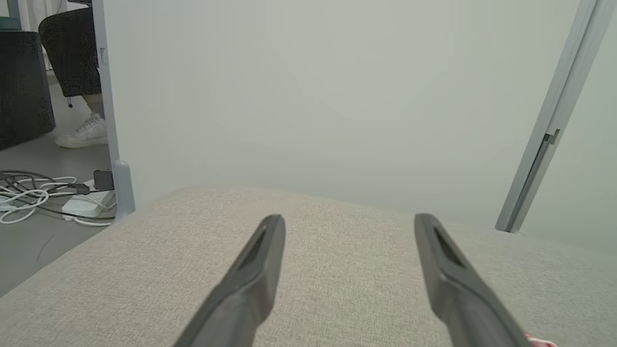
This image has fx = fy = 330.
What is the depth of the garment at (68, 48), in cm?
133.2
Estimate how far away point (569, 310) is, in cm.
32.4
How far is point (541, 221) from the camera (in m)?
0.77
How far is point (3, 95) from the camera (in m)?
0.94
